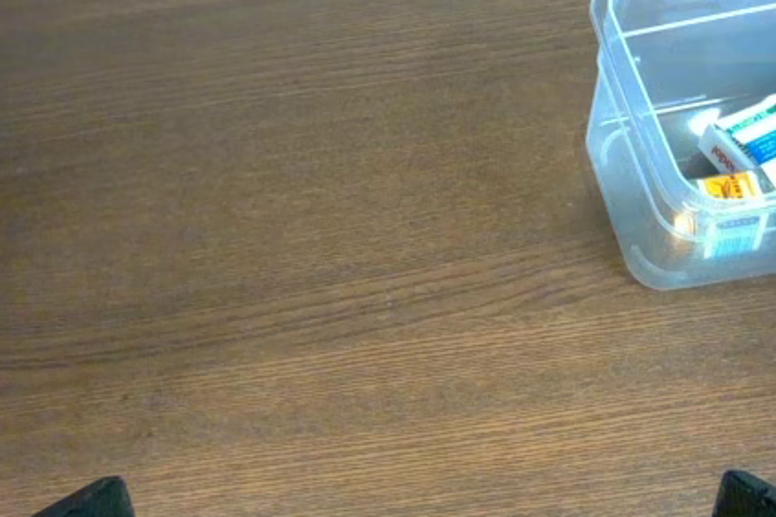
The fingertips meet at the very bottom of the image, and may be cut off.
Looking through the wrist camera, do I go up or down to face the box at x=723, y=35 head-on?
up
Along the direction of approach, how far does the box at x=723, y=35 lie ahead of the tips? Report lengths in cm. Digits only.
27.0
